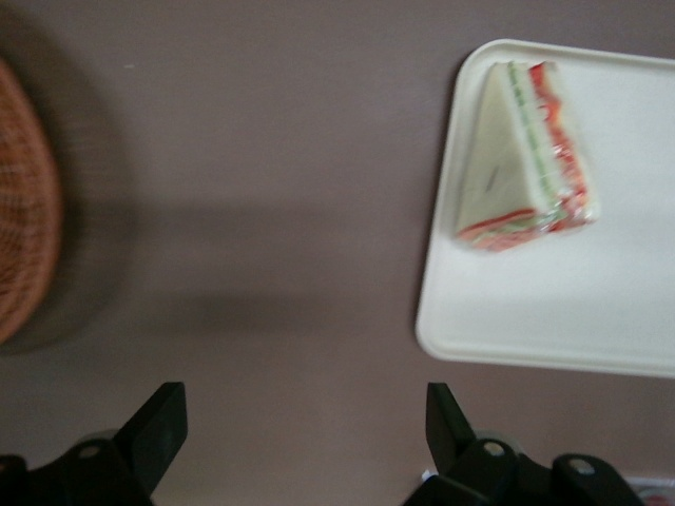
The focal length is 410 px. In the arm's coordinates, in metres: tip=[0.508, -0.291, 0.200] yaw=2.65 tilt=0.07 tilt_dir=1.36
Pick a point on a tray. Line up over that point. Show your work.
Tray: at (582, 300)
Spot straight below the gripper: (320, 265)
Gap right in the picture ≈ 0.237 m
Gap up in the picture ≈ -0.036 m
Picture right, in the arm's axes = (cos(yaw), sin(yaw)) = (cos(2.65), sin(2.65)) = (-0.882, 0.472)
Picture up, in the arm's axes = (-sin(yaw), cos(yaw)) = (-0.472, -0.882)
Move = gap right × picture right + gap up × picture up = 0.237 × (-0.882, 0.472) + (-0.036) × (-0.472, -0.882) = (-0.192, 0.144) m
Goal = tip + move = (0.508, -0.291) + (-0.192, 0.144) = (0.316, -0.147) m
Distance to move = √((-0.192)² + 0.144²) = 0.240 m
Lined up before the move (within 0.02 m)? 0.240 ≥ 0.02, so no
